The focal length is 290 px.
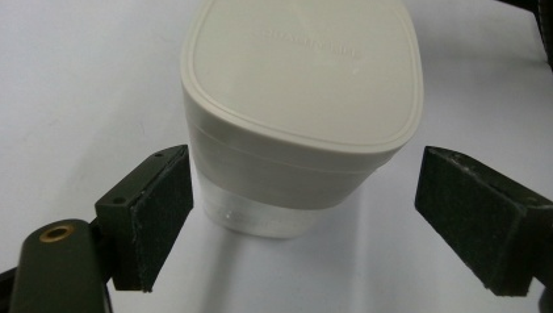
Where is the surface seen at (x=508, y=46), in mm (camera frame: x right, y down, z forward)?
(244, -115, 298)

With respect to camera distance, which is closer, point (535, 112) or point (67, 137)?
point (67, 137)

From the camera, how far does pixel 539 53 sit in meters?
0.301

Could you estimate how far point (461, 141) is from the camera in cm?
23.1

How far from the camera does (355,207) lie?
190mm

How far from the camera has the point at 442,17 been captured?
303 millimetres

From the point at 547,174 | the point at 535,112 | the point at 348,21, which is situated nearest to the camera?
the point at 348,21

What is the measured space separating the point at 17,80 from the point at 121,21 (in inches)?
3.41

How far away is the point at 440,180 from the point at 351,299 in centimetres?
10.4

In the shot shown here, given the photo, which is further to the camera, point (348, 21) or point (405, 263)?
point (405, 263)

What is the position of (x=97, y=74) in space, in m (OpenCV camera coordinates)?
(-0.130, -0.060, 0.207)

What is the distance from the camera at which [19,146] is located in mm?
174

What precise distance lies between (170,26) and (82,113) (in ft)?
0.335

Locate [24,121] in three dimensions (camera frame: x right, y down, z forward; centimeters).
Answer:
(-16.2, -2.2, 18.2)

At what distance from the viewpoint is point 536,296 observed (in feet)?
0.597

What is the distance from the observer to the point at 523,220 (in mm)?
66

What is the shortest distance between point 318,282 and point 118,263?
124 mm

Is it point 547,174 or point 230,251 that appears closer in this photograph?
point 230,251

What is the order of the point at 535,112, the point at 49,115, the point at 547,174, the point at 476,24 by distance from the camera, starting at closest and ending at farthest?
the point at 49,115, the point at 547,174, the point at 535,112, the point at 476,24

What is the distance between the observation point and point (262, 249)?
169 mm

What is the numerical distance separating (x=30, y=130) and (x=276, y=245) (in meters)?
0.171

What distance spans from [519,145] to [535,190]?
0.131 feet

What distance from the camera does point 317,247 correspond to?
17.4 cm
